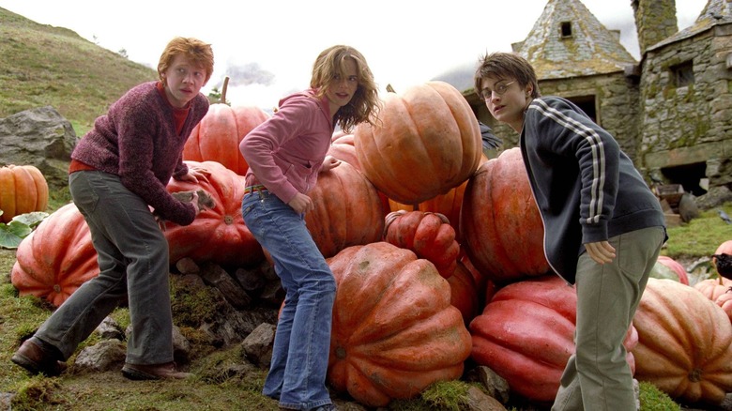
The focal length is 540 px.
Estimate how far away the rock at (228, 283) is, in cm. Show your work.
Edges: (203, 265), (249, 305)
Actual size ≈ 35.7 cm
Size in pixels = √((249 - 203)² + (305 - 265)²) = 61 px
Depth = focal length · actual size / size in pixels = 540 · 35.7 / 61 = 316.0 cm
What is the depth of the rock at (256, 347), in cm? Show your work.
Edges: (263, 322), (263, 367)
Actual size ≈ 22.0 cm
Size in pixels = 367 - 322 = 45 px
Depth = focal length · actual size / size in pixels = 540 · 22.0 / 45 = 264.0 cm
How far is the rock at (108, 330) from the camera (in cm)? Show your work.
Edges: (102, 321), (123, 339)
Actual size ≈ 14.6 cm
Size in pixels = √((123 - 102)² + (339 - 321)²) = 28 px
Depth = focal length · actual size / size in pixels = 540 · 14.6 / 28 = 281.6 cm
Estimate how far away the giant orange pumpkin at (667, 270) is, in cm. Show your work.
Edges: (651, 273), (689, 282)
Actual size ≈ 31.3 cm
Size in pixels = √((689 - 651)² + (282 - 273)²) = 39 px
Depth = focal length · actual size / size in pixels = 540 · 31.3 / 39 = 433.4 cm
